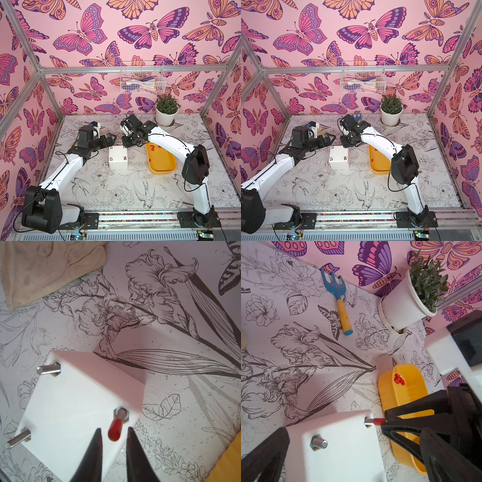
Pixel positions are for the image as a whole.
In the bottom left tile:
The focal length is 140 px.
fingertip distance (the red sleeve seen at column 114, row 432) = 0.004 m
